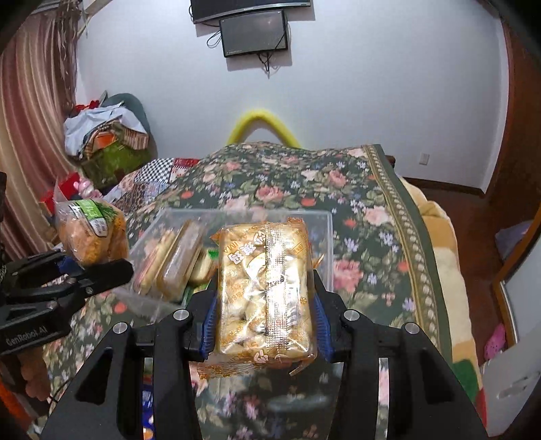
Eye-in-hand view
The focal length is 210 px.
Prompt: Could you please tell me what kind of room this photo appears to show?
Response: It appears to be a bedroom with pale walls and a bed.

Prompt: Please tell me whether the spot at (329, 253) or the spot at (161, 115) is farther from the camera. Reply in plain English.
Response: I think the spot at (161, 115).

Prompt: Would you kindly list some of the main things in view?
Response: A bed, a clear bin, packaged food, a curtain, a pile of fabric and a wall-mounted black box.

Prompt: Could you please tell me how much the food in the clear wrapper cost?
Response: I'm afraid I can't tell its price from the photo.

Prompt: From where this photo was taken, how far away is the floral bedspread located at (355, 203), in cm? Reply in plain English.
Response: 37.6 cm, roughly.

